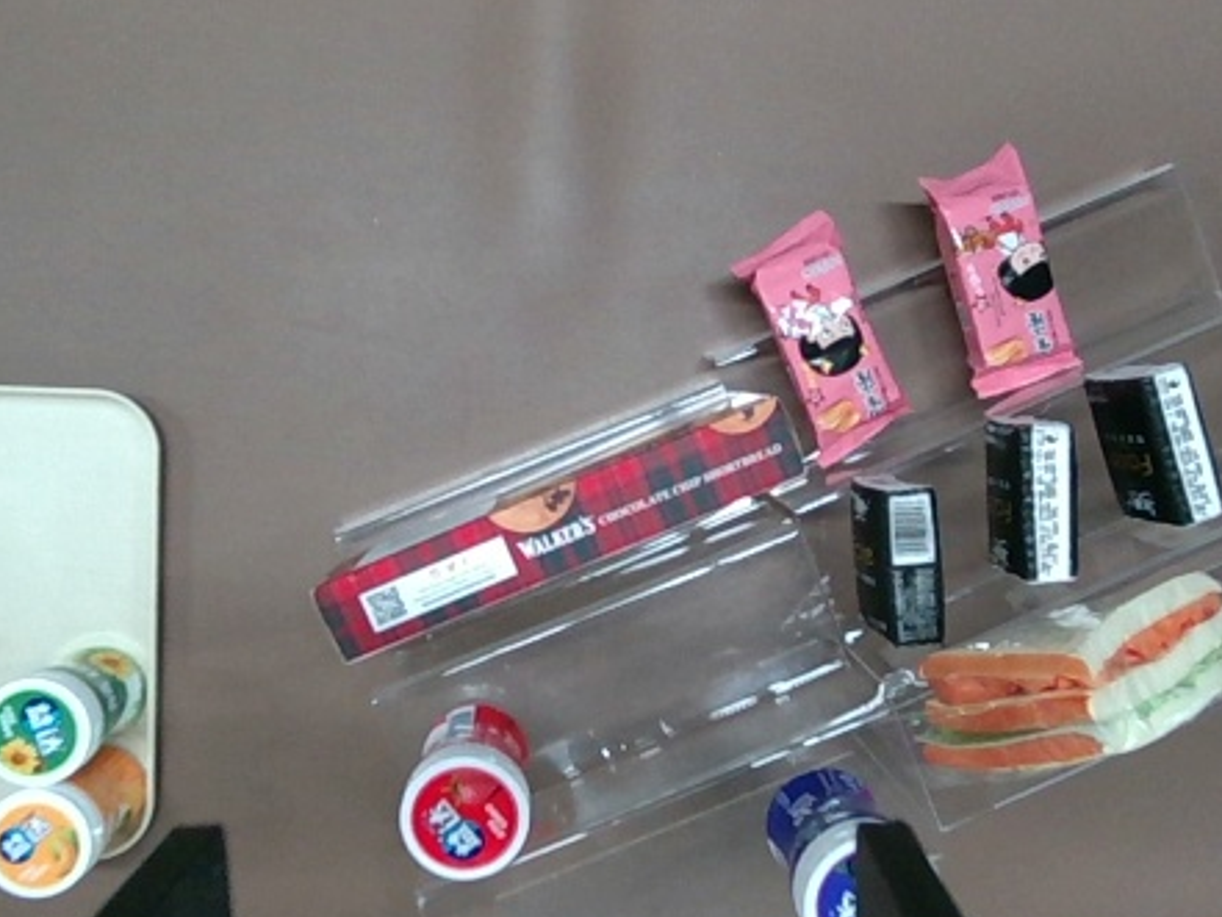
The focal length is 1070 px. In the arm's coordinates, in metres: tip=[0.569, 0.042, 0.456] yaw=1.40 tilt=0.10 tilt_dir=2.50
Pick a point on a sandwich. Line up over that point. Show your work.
Sandwich: at (1079, 685)
Going straight down, the gripper lands at: (570, 549)
Error right in the image ≈ 0.187 m
Error up in the image ≈ -0.041 m
Image right, in the arm's axes = (cos(yaw), sin(yaw)) = (cos(1.40), sin(1.40)) = (0.170, 0.985)
Image up, in the arm's axes = (-sin(yaw), cos(yaw)) = (-0.985, 0.170)
Move = error right × image right + error up × image up = 0.187 × (0.170, 0.985) + (-0.041) × (-0.985, 0.170) = (0.072, 0.177) m
Target = tip + move = (0.569, 0.042) + (0.072, 0.177) = (0.641, 0.219) m
Distance to move = √(0.072² + 0.177²) = 0.191 m
Lined up before moving (within 0.02 m)? 0.191 ≥ 0.02, so no
